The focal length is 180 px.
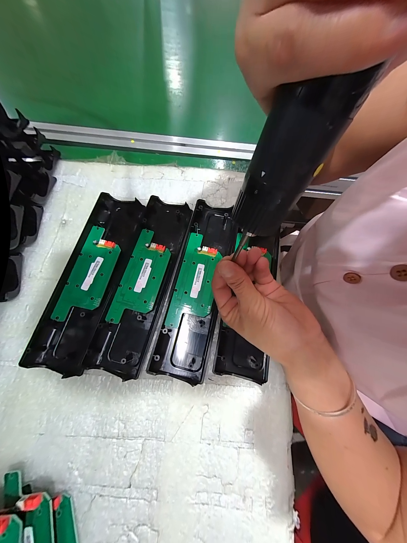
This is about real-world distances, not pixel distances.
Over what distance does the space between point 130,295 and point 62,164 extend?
0.28 m

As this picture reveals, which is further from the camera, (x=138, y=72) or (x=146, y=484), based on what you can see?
(x=138, y=72)

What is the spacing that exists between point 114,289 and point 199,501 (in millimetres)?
255

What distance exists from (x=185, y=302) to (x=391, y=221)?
0.21m

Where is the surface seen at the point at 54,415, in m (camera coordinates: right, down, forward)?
(-0.175, 0.169, 0.207)

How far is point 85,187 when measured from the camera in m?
0.30

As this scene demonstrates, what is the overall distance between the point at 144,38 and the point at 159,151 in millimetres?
669

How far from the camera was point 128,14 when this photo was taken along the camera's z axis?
1.863 feet

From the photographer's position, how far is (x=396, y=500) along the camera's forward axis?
0.506ft

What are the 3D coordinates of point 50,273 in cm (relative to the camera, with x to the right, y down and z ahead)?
(-22.1, 0.3, 25.5)

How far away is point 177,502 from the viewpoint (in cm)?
18.7

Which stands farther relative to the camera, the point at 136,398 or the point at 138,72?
the point at 138,72

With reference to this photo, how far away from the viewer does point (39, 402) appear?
0.689 feet

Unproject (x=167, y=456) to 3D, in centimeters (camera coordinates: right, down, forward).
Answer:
(-4.0, 20.6, 19.7)

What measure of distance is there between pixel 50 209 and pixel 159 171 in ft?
0.62

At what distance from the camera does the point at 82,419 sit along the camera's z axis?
206 millimetres

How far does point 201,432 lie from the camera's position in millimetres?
205

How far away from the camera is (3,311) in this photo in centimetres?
23.8

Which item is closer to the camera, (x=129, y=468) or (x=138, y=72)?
(x=129, y=468)

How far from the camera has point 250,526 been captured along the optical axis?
0.594 feet

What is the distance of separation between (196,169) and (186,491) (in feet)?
1.44
